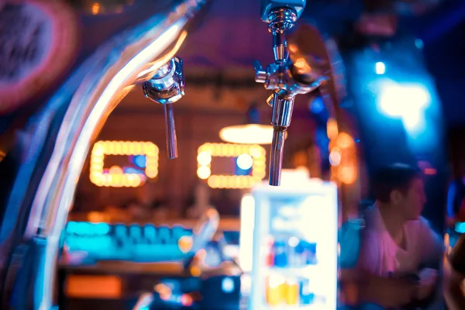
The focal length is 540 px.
- The metal tap nozzle near x=167, y=96 vs the orange glowing light near x=231, y=153: is the first one farther from the camera?
- No
- How far does the camera sit from pixel x=141, y=180 (feet)?
- Roughly 13.5 feet
- If you measured straight from the orange glowing light near x=231, y=153 to the metal tap nozzle near x=167, y=96 with a ruler, what would you get (feet)?
- Roughly 11.4 feet
